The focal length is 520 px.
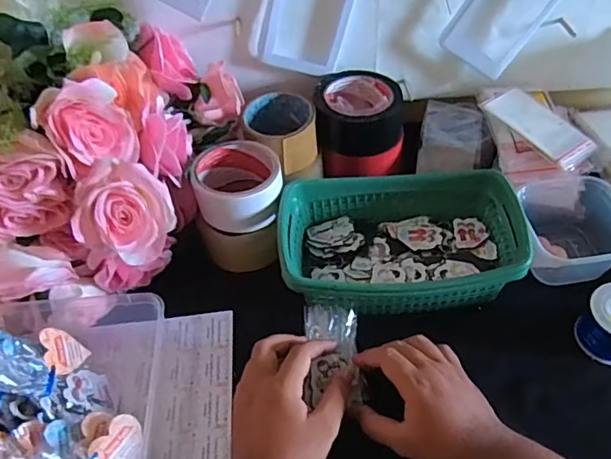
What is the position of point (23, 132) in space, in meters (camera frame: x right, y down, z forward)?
(-0.214, -0.071, 0.455)

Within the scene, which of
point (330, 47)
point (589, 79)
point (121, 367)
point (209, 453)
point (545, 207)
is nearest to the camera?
point (209, 453)

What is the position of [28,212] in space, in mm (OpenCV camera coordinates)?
(-226, -10, 477)

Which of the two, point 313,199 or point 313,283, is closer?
point 313,283

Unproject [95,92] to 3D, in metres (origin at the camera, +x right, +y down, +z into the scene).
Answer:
(-0.165, -0.106, 0.470)

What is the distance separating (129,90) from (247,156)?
5.07 inches

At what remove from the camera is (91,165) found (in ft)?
1.558

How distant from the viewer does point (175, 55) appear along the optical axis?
1.935 feet

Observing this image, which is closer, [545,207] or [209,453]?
[209,453]

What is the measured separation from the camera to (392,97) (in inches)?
24.85

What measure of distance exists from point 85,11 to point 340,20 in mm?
261

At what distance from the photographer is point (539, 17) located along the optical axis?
0.617m

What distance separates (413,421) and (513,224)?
23.6 centimetres

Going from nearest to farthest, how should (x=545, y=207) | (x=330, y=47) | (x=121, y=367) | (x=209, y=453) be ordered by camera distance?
(x=209, y=453) → (x=121, y=367) → (x=545, y=207) → (x=330, y=47)

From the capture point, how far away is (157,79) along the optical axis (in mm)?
595

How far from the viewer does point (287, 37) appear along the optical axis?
2.112ft

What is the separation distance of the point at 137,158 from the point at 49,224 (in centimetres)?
9.3

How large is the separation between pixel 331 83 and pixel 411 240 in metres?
0.217

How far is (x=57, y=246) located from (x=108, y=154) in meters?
0.103

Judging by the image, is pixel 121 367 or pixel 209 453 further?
pixel 121 367

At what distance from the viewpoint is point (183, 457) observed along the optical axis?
45.0cm

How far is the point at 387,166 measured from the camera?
2.157 ft

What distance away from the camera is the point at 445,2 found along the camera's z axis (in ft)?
2.048
